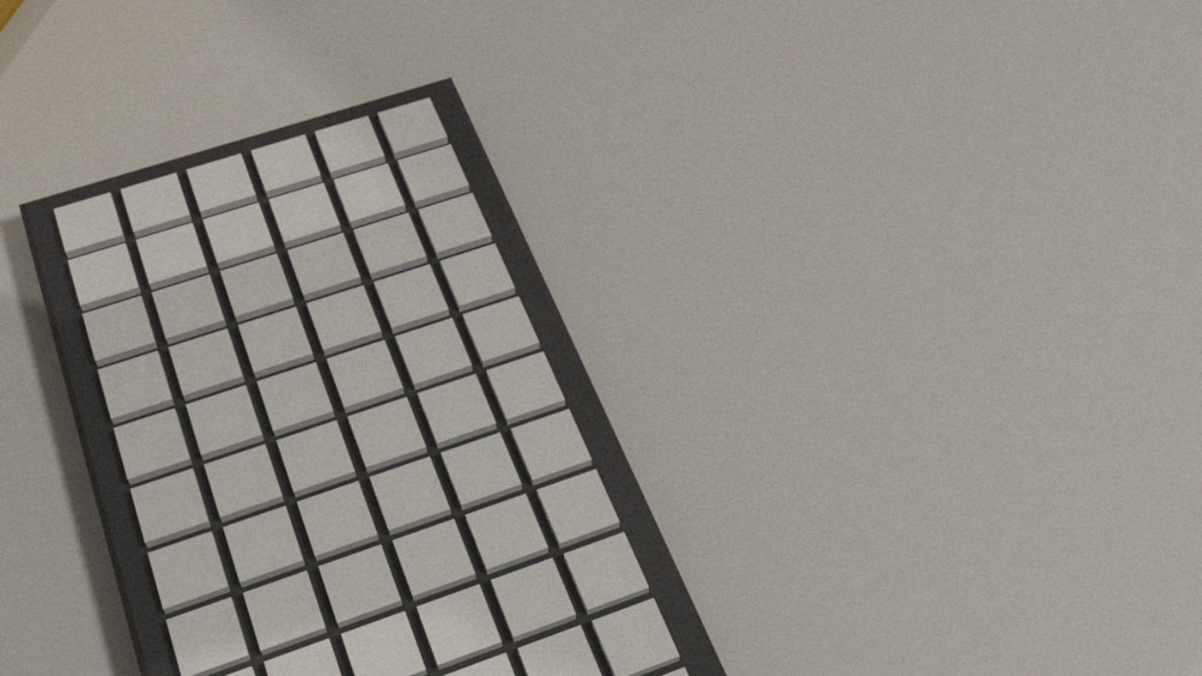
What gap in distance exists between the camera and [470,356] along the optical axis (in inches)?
17.43

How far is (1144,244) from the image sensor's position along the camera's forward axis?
48.0 cm

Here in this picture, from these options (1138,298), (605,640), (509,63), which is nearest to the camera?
(605,640)

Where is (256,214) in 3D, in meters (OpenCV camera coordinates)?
(-0.096, -0.035, 0.465)

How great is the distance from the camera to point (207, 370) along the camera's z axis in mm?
437

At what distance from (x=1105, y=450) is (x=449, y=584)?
178 millimetres

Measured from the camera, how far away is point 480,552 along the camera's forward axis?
408mm

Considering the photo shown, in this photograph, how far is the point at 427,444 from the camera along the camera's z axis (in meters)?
0.428

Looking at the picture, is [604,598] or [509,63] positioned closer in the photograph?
[604,598]

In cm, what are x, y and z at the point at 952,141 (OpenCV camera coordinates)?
(10.6, -5.9, 50.0)

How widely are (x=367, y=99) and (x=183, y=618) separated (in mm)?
181

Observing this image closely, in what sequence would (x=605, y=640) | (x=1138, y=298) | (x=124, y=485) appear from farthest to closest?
1. (x=1138, y=298)
2. (x=124, y=485)
3. (x=605, y=640)

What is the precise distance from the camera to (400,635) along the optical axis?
397 millimetres

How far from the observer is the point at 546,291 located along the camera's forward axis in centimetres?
45.5

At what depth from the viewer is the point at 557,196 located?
0.489 m

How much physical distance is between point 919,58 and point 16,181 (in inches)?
10.90

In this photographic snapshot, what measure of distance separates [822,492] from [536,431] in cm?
7.7

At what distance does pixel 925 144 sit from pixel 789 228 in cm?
5.3

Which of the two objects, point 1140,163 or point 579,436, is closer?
point 579,436

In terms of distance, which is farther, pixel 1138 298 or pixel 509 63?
pixel 509 63

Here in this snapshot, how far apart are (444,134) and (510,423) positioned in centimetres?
9.7

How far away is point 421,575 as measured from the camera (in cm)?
40.5

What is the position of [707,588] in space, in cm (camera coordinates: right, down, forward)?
(2.7, 6.4, 42.1)
